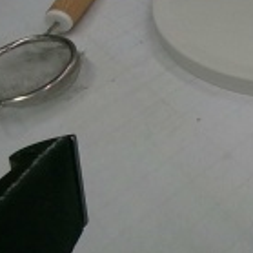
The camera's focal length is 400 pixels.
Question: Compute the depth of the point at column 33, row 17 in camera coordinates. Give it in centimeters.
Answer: Close to 34.4 cm.

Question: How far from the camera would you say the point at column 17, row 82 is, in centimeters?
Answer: 28.8 cm, roughly.

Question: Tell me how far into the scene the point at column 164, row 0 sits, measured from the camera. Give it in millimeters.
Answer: Somewhere near 298 mm.

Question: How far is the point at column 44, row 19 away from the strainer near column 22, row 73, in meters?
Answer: 0.067 m

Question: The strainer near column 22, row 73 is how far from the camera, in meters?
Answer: It's roughly 0.294 m from the lens.

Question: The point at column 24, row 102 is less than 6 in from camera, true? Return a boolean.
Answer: False

